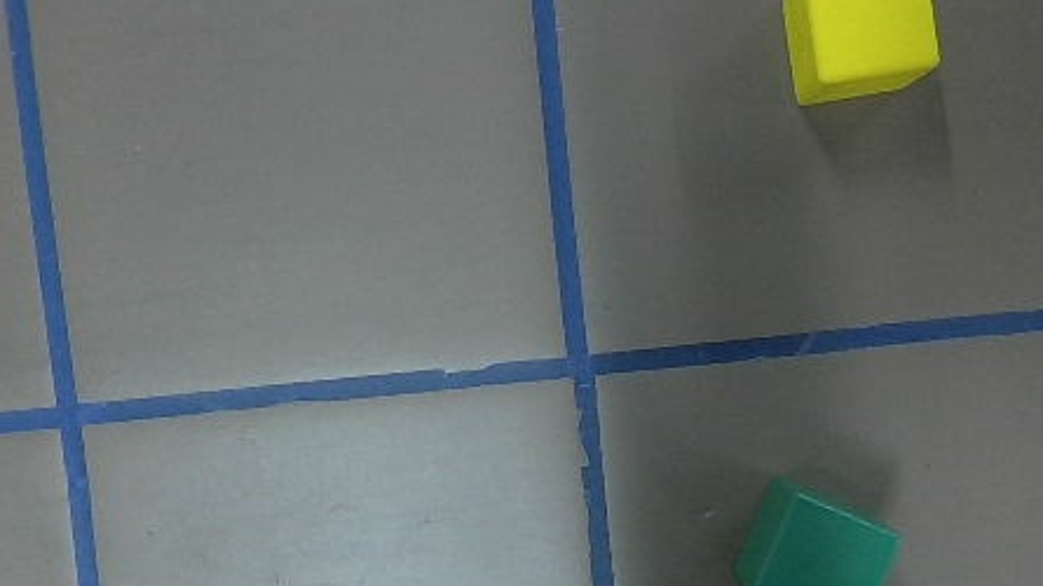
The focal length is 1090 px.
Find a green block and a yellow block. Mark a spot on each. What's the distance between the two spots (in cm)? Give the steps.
Green block: at (814, 563), depth ≈ 45.8 cm
Yellow block: at (861, 31), depth ≈ 44.5 cm
Difference in the image plane ≈ 22.1 cm
Depth difference = 45.8 - 44.5 = 1.3 cm
Distance = √(difference in the image plane² + depth difference²) = √(22.1² + 1.3²) = 22.1 cm
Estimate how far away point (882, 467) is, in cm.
50.5
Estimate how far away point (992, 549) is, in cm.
50.6
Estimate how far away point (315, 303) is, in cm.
50.8
